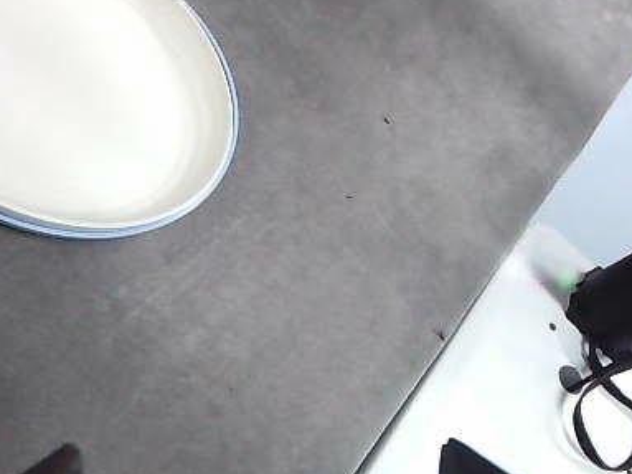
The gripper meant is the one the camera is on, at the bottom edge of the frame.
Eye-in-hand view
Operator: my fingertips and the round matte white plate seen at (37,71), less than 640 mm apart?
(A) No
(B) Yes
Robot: (B) Yes
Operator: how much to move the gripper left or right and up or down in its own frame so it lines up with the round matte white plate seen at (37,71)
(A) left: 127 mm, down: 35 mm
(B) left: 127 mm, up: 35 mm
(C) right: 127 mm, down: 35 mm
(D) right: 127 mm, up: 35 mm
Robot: (B) left: 127 mm, up: 35 mm
